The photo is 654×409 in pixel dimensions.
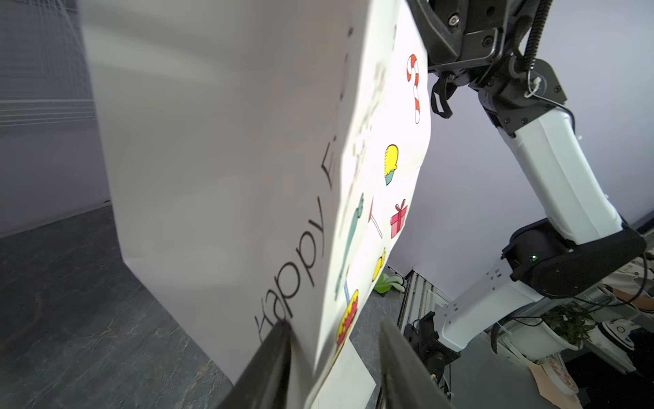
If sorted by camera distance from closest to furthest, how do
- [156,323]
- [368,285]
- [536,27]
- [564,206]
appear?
1. [368,285]
2. [536,27]
3. [564,206]
4. [156,323]

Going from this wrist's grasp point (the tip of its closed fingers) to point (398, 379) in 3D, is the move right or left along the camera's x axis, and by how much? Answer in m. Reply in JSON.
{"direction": "right", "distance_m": 0.019}

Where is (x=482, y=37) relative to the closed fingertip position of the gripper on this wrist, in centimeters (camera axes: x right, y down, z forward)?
(11.5, -16.6, 7.7)

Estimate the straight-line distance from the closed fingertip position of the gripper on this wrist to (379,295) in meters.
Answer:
0.623

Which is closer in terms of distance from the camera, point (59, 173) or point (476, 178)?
point (59, 173)

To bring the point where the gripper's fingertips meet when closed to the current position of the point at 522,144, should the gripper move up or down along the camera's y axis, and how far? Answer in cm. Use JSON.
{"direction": "up", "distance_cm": 11.2}

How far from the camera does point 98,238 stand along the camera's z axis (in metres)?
0.462

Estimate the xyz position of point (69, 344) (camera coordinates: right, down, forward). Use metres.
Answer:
(-0.387, 0.198, 0.341)

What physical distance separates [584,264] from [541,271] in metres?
0.044

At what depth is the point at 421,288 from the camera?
2.509 ft

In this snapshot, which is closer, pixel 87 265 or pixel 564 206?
pixel 564 206

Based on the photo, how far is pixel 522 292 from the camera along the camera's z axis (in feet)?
1.127

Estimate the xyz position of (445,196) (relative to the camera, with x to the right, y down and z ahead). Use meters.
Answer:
(0.336, -0.015, 0.670)

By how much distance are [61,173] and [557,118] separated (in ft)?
2.584

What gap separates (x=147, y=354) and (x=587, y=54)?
3.181 feet

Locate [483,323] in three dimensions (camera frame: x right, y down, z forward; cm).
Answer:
(26.2, 19.4, 39.1)

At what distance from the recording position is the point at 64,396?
30.6 cm

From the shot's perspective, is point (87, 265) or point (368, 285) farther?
point (87, 265)

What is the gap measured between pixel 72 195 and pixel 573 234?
86.2cm

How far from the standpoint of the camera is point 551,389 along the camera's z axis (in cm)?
66.7

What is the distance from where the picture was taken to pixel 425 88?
18.4 centimetres

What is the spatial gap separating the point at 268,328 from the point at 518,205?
72.9 centimetres

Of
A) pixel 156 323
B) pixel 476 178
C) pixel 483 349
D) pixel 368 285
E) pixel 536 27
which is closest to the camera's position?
pixel 368 285

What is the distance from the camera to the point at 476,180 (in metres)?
0.624

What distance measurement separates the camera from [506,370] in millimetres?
660

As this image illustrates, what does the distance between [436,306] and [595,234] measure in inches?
20.70

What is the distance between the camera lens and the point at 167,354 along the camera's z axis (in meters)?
0.379
